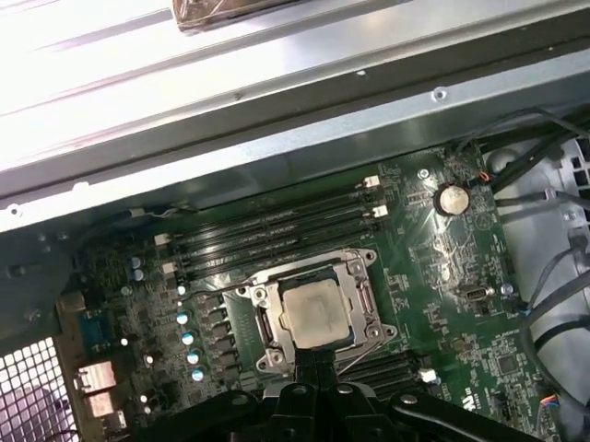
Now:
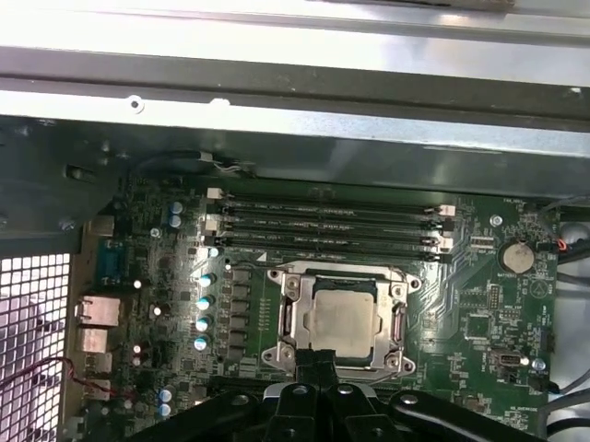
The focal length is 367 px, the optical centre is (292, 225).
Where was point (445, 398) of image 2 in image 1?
[434, 348]
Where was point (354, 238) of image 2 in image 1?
[302, 234]
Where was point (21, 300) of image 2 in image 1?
[15, 394]
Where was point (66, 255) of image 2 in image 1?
[49, 339]
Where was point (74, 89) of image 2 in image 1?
out of view
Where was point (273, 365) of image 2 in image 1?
[269, 371]
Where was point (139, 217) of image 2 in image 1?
[108, 282]
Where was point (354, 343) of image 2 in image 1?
[333, 328]
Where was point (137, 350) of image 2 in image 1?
[144, 399]
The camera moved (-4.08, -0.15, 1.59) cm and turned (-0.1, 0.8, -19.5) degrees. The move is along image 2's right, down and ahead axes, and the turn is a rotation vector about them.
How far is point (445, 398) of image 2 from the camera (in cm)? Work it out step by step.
Match in image 1: (434, 348)
Lens distortion: small
Corrected for the turn = (434, 348) rotated by (0.1, -0.8, 19.5) degrees = (379, 386)
Disparity in x = 379 - 445 = -66 px
Pixels from centre = 379 - 292 = 87 px
Depth = (focal length * move right - pixels from centre * move ahead) / disparity = (367 * (-4.08) - 87 * 1.59) / (-66) = (-1497.36 - 138.33) / (-66) = -1635.69 / (-66) = 24.8 cm
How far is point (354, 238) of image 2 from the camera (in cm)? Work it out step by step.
Match in image 1: (302, 234)
Lens distortion: small
Corrected for the turn = (302, 234) rotated by (0.1, -0.8, 19.5) degrees = (294, 235)
Disparity in x = 294 - 354 = -60 px
Pixels from centre = 294 - 292 = 2 px
Depth = (focal length * move right - pixels from centre * move ahead) / disparity = (367 * (-4.08) - 2 * 1.59) / (-60) = (-1497.36 - 3.18) / (-60) = -1500.54 / (-60) = 25.0 cm
